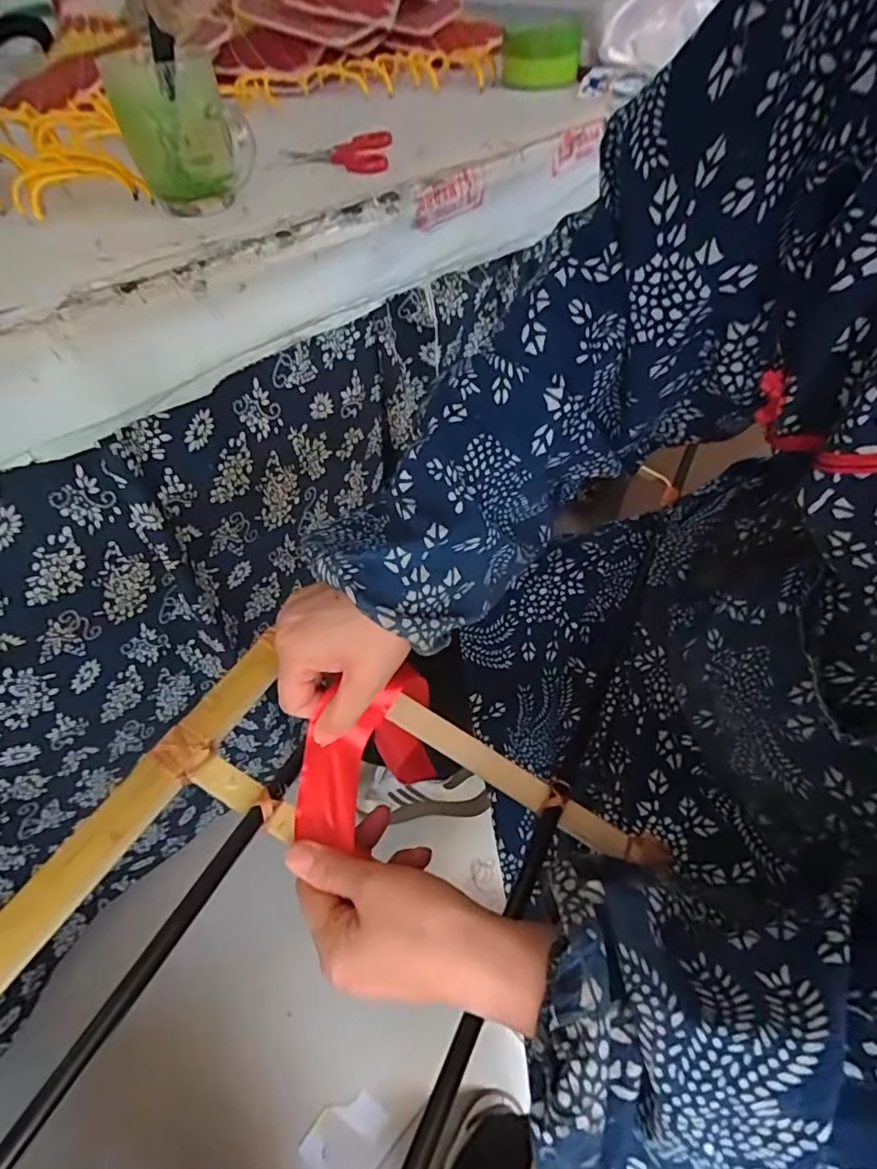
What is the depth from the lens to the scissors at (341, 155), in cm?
53.2
